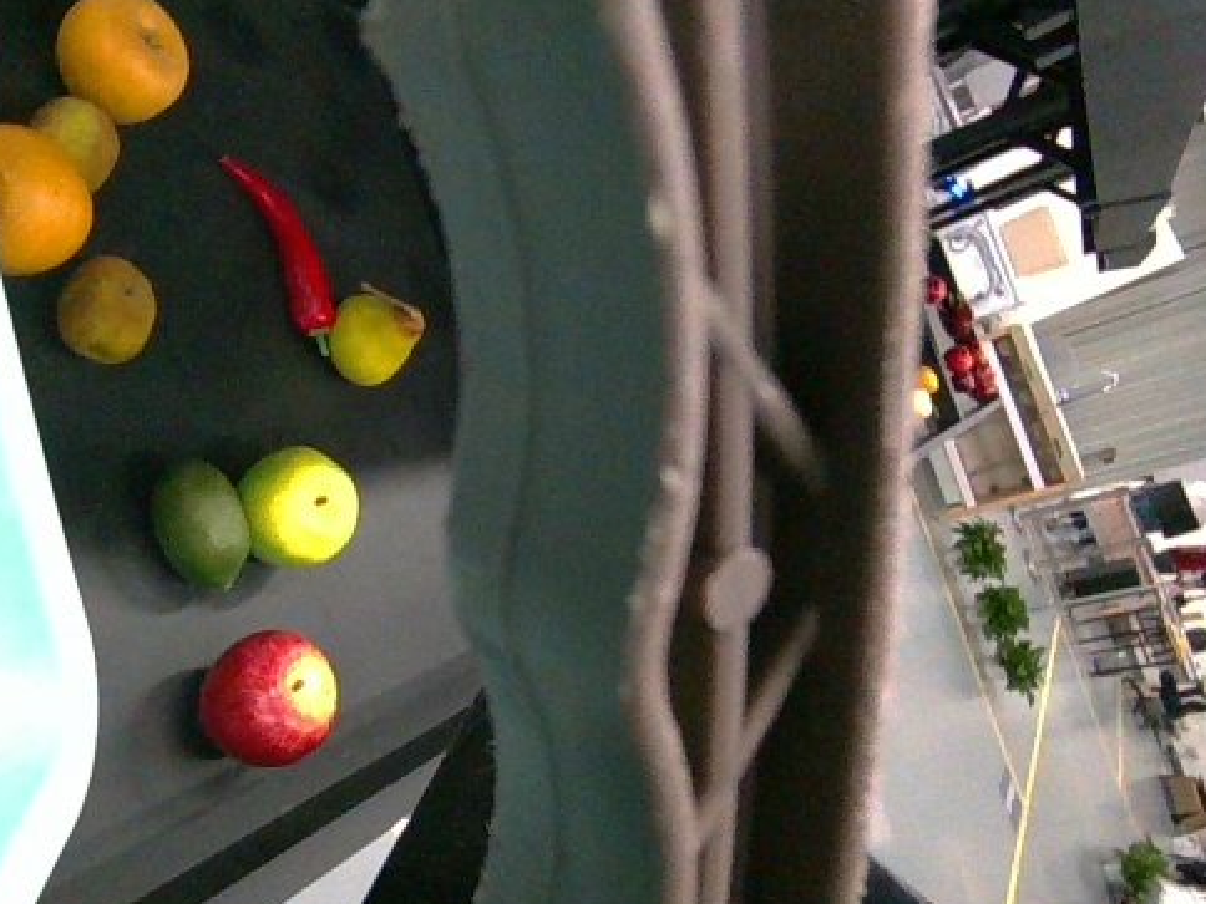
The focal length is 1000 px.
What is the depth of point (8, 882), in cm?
19.7
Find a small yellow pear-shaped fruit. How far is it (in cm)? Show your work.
Pixel: (375, 334)
Edges: (351, 379), (392, 296)
Span in pixels = √((392 - 351)² + (379 - 296)²) = 93 px
Actual span ≈ 6.8 cm
Distance = focal length × actual span / span in pixels = 1000 × 6.8 / 93 = 73.1 cm
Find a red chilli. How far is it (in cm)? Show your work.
Pixel: (307, 287)
Edges: (251, 168), (327, 333)
Span in pixels = √((327 - 251)² + (333 - 168)²) = 182 px
Actual span ≈ 13.8 cm
Distance = focal length × actual span / span in pixels = 1000 × 13.8 / 182 = 75.8 cm
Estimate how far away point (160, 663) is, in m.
0.569
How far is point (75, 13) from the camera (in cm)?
61.5
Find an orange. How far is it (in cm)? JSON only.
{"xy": [120, 43], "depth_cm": 61.3}
